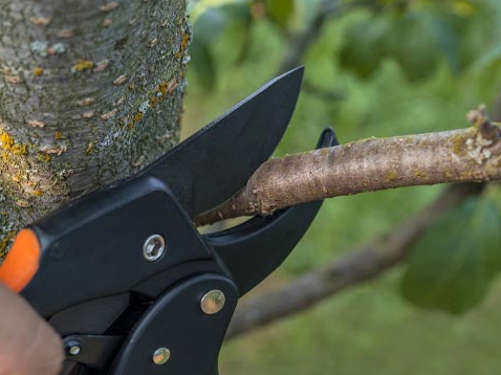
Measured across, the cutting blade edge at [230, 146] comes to 19 mm.
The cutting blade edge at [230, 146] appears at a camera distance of 344 mm.
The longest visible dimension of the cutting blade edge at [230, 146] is 53 mm.
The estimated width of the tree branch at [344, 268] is 14 mm.
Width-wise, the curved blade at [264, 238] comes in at 16 mm.
